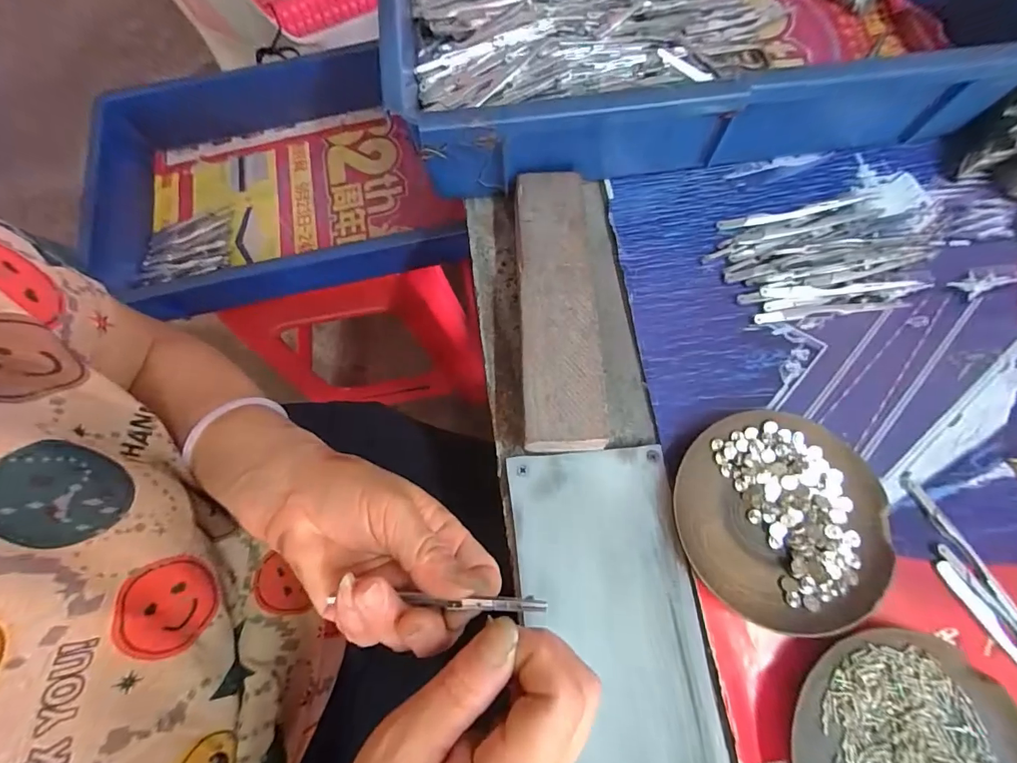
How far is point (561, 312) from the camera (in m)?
0.27
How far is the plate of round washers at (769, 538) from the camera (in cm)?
24.7
